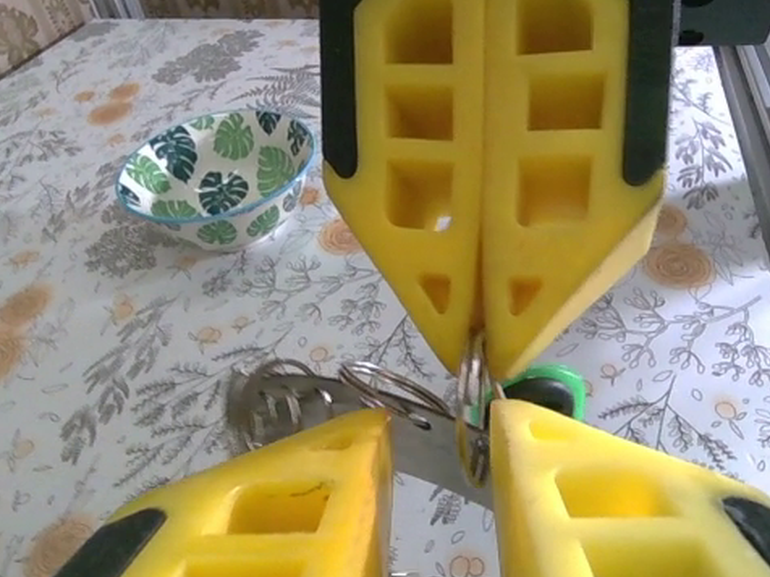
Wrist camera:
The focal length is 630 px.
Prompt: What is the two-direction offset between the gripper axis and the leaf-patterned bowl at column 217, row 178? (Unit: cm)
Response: Left: 15.2 centimeters, down: 10.5 centimeters

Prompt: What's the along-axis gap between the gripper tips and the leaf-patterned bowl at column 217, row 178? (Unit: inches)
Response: 13.2 inches

